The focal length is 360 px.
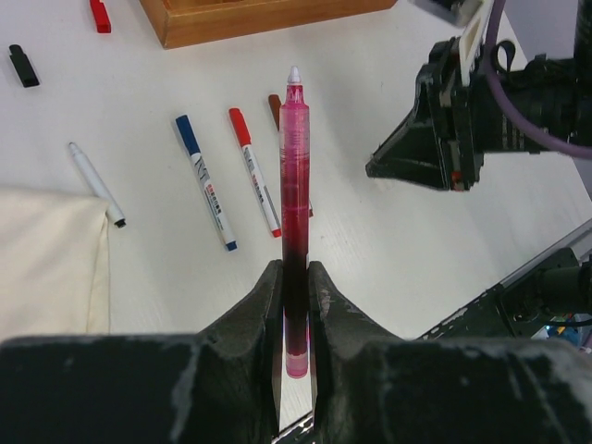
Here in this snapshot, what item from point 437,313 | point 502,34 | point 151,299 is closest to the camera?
point 151,299

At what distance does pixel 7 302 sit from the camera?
25.7 cm

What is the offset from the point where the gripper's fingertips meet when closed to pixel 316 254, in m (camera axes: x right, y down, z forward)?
(0.018, 0.016, 0.236)

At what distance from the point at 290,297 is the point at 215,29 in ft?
1.116

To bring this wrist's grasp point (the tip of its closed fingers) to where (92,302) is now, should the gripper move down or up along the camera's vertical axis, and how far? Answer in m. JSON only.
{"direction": "down", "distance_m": 0.045}

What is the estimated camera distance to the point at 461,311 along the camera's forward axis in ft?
1.480

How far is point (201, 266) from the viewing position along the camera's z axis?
1.091 feet

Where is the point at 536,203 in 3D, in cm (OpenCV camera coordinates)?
(37.1, -2.8, 56.6)

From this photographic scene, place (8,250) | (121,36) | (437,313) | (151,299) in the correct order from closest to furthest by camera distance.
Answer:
(8,250) → (151,299) → (121,36) → (437,313)

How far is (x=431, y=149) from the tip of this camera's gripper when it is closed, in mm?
189

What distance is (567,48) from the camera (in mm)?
656

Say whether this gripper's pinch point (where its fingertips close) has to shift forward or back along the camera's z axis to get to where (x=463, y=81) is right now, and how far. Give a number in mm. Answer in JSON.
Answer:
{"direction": "forward", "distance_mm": 81}

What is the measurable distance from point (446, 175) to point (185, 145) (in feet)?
0.786

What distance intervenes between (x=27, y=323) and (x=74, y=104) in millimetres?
188

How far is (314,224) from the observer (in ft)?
1.285

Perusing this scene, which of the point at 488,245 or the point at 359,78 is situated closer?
the point at 359,78

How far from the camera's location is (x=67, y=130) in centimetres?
31.0

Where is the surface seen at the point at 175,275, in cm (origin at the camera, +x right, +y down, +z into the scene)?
(-11.3, 4.8, 32.1)

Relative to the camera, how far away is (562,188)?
0.607 meters

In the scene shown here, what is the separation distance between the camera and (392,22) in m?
0.519

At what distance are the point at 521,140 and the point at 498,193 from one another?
327 mm

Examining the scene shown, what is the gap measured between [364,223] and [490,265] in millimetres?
208

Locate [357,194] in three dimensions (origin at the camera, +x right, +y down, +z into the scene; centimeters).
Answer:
(6.5, -3.1, 42.4)

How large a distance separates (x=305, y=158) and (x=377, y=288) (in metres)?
0.320

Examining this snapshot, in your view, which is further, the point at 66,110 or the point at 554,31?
the point at 554,31

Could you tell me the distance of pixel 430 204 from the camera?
0.469 meters

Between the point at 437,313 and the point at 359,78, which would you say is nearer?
the point at 437,313
